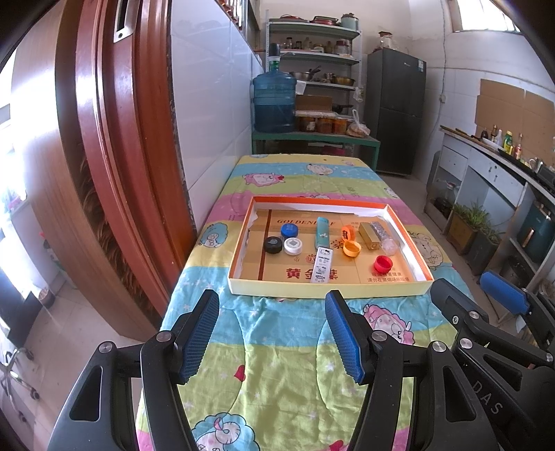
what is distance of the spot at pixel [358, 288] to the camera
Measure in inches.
10.2in

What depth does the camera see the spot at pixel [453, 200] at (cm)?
119.4cm

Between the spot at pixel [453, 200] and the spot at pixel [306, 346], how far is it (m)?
1.707m

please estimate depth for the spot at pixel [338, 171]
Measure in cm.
66.8cm

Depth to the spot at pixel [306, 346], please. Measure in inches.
8.8in

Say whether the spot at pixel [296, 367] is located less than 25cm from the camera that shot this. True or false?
true

